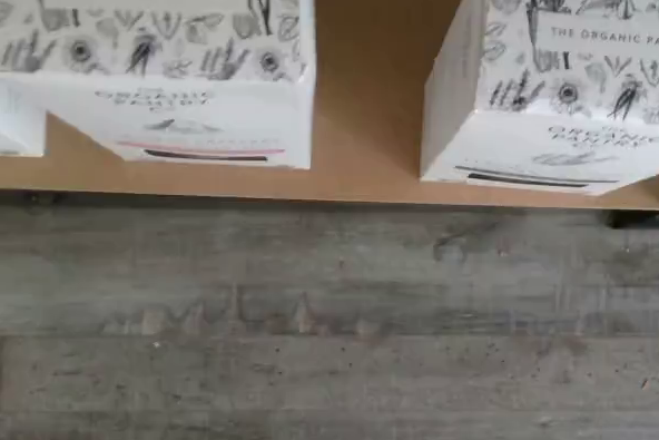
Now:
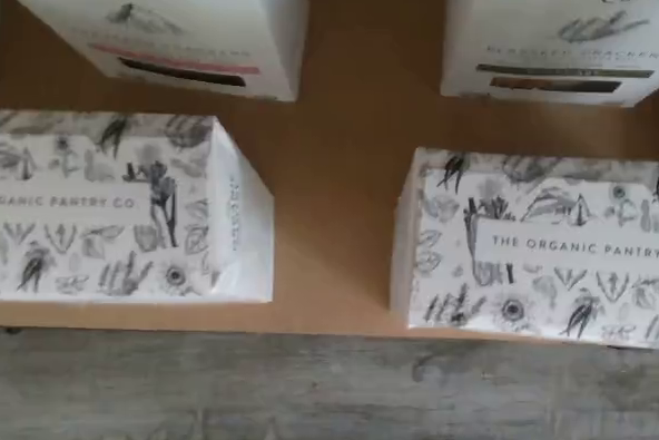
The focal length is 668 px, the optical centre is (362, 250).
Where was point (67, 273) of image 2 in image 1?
[172, 57]
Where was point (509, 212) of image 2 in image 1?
[565, 6]
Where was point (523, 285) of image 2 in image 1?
[577, 71]
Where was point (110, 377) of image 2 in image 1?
[149, 255]
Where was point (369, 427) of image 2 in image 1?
[393, 302]
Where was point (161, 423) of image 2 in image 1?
[199, 298]
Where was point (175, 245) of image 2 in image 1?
[269, 33]
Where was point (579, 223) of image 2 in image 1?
[625, 16]
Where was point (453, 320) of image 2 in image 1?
[515, 103]
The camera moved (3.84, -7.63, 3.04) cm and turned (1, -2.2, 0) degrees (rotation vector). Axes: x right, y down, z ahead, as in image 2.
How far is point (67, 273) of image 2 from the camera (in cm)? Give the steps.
Match in image 1: (172, 57)
Lens distortion: small
Without the rotation = (172, 57) rotated by (-1, 2.2, 0) degrees = (200, 71)
Disparity in y = 71 - 273 = -202 px
Pixels from centre = 71 - 250 = -179 px
Depth = (focal length * move down - pixels from centre * move ahead) / disparity = (668 * (-7.63) - (-179) * 3.04) / (-202) = (-5096.84 - (-544.16)) / (-202) = -4552.68 / (-202) = 22.5 cm
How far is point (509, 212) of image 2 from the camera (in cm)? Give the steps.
Match in image 1: (565, 6)
Lens distortion: small
Without the rotation = (565, 6) rotated by (-1, 2.2, 0) degrees = (592, 16)
Disparity in y = 16 - 212 = -196 px
Pixels from centre = 16 - 250 = -234 px
Depth = (focal length * move down - pixels from centre * move ahead) / disparity = (668 * (-7.63) - (-234) * 3.04) / (-196) = (-5096.84 - (-711.36)) / (-196) = -4385.48 / (-196) = 22.4 cm
